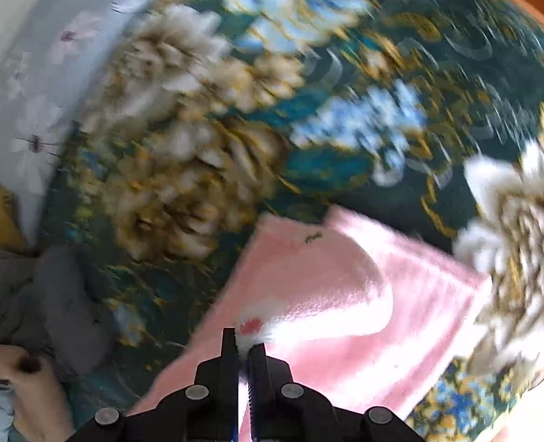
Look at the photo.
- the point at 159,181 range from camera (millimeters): 322
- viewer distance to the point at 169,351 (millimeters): 293
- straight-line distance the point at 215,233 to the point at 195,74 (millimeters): 204
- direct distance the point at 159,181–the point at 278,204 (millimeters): 151
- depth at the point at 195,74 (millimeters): 317
